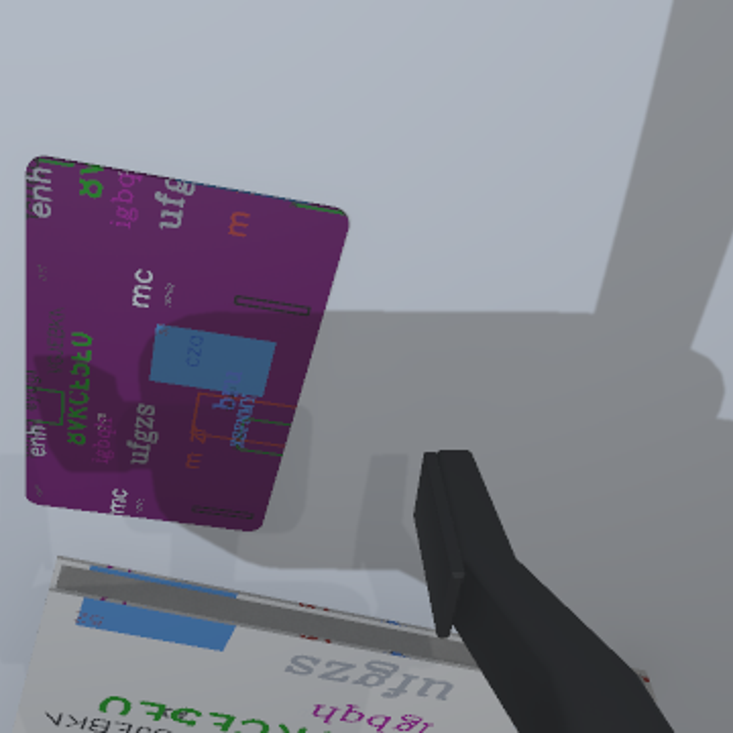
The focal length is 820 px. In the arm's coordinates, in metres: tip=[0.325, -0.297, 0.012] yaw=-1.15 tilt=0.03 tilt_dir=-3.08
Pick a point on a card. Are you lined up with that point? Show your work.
Card: at (165, 341)
Going straight down, the gripper lands at: (211, 355)
Offset right in the image: about -0.009 m
Offset up in the image: about 0.003 m
Image right, in the arm's axes = (cos(yaw), sin(yaw)) = (cos(-1.15), sin(-1.15)) = (0.408, -0.913)
Image up, in the arm's axes = (-sin(yaw), cos(yaw)) = (0.913, 0.408)
Move = offset right * image right + offset up * image up = -0.009 * (0.408, -0.913) + 0.003 * (0.913, 0.408) = (-0.001, 0.009) m
Goal = tip + move = (0.325, -0.297) + (-0.001, 0.009) = (0.324, -0.288) m
Length of the move = sqrt((-0.001)^2 + 0.009^2) = 0.009 m
Lined up (within 0.02 m)? 0.009 < 0.02, so yes
